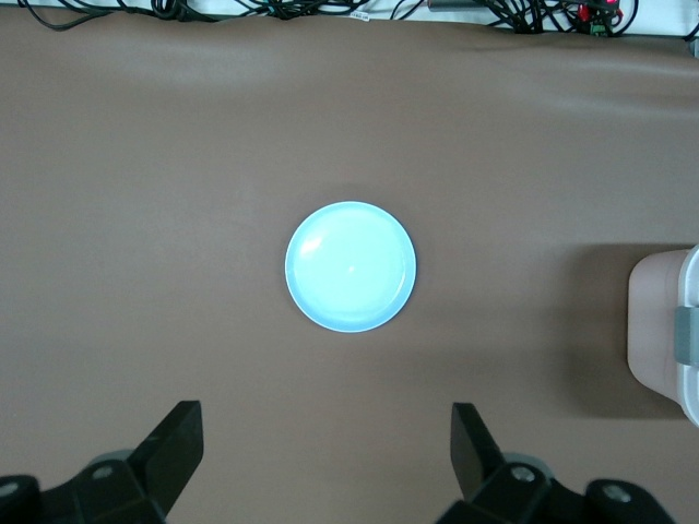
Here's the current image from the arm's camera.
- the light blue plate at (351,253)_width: 185 mm
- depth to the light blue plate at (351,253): 614 mm
